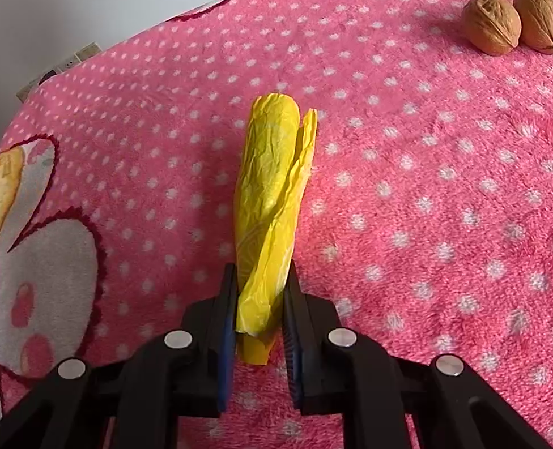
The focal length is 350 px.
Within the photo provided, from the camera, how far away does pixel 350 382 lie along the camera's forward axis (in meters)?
0.071

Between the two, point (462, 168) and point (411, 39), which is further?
point (411, 39)

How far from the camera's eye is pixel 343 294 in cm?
11.9

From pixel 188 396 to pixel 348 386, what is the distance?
3.5 centimetres

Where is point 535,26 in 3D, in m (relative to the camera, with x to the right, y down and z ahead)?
(0.131, -0.092, 0.116)

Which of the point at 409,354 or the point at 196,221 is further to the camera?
the point at 196,221

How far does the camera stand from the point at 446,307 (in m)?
0.104

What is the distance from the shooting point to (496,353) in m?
0.090

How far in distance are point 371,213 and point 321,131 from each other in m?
0.050

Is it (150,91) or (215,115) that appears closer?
(215,115)

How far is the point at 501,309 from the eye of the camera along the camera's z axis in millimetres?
96

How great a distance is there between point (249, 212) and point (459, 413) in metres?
0.086

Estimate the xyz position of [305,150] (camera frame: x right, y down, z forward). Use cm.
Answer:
(1.0, -2.6, 12.2)

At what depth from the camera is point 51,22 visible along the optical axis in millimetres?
768

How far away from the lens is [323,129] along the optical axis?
15.9 centimetres

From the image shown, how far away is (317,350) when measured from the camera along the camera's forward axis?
8.1cm

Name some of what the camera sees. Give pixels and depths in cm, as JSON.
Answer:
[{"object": "yellow wrapper", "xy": [271, 199], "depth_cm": 11.4}]

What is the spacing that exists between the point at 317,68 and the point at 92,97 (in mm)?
207
